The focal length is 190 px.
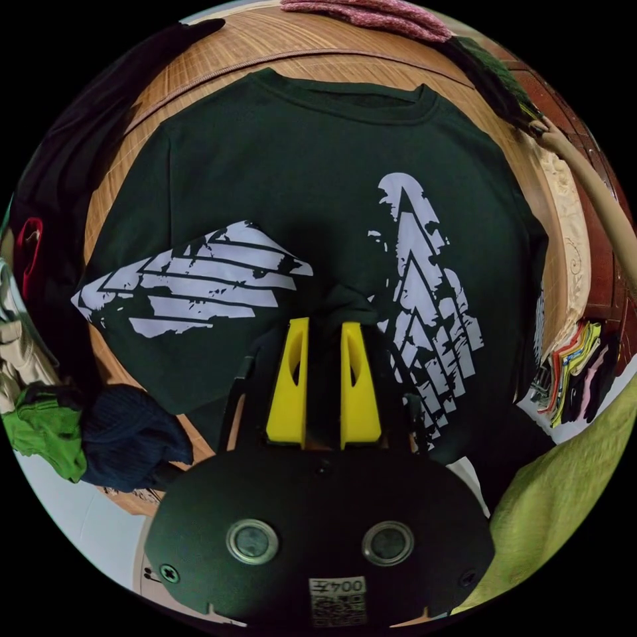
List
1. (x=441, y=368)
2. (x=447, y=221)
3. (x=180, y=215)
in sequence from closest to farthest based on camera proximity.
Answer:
(x=180, y=215)
(x=447, y=221)
(x=441, y=368)

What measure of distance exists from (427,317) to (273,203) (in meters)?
0.222

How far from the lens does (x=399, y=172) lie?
0.515 feet

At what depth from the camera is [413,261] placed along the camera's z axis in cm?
19.2

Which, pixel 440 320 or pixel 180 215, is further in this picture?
pixel 440 320

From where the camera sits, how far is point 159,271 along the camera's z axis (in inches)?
5.43

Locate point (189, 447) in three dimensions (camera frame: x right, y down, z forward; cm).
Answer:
(-21.6, 19.9, 21.9)

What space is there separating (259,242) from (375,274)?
0.123 metres

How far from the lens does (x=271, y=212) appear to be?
6.22 inches

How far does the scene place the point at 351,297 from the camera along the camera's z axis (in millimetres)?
191

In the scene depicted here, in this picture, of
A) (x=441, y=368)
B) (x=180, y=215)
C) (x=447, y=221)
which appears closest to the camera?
(x=180, y=215)

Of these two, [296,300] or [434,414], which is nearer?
[296,300]

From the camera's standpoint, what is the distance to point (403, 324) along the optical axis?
0.217m

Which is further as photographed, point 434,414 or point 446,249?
point 434,414

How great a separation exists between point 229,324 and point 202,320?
1.14 inches

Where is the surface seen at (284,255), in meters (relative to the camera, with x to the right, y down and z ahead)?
(-0.034, -0.064, 0.161)

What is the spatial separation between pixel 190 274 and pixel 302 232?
11.9 cm

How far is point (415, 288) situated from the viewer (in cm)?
20.4

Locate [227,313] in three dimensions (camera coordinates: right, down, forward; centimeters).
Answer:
(-9.3, -1.2, 17.1)

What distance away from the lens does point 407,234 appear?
18.2cm

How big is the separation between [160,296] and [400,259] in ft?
0.835

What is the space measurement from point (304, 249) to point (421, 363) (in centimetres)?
21.3

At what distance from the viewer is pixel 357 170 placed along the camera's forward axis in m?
0.154
